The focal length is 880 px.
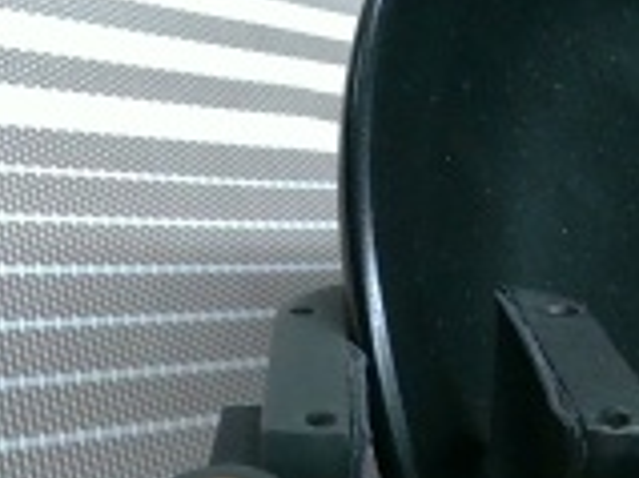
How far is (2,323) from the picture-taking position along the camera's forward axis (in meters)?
0.181

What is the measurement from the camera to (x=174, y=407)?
192 mm

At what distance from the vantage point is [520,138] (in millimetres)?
167

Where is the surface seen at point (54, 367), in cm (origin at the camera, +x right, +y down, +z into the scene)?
(-5.5, 2.7, 18.2)

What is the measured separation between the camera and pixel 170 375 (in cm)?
19.6

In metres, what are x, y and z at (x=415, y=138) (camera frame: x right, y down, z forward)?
(0.015, -0.016, 0.140)

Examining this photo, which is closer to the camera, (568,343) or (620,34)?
(568,343)

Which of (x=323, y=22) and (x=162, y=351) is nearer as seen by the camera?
(x=162, y=351)

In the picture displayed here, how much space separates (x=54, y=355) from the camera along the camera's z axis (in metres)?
0.184

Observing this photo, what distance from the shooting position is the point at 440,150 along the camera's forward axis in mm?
145

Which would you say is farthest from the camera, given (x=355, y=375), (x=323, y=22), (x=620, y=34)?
(x=323, y=22)

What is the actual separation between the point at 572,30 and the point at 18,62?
12.9 centimetres

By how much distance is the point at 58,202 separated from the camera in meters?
0.202

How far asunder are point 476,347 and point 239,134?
5.23 inches

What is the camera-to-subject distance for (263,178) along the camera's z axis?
0.788ft

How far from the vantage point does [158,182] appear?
0.220m

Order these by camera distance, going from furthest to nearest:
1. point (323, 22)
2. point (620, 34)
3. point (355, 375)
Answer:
1. point (323, 22)
2. point (620, 34)
3. point (355, 375)

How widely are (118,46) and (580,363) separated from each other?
0.181 m

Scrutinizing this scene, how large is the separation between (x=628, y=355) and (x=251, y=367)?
0.088 metres

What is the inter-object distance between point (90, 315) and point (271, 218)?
6.1 centimetres

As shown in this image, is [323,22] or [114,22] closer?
[114,22]

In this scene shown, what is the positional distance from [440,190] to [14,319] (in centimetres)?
9.6

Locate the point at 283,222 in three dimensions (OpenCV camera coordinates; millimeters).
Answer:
(-10, -4, 236)
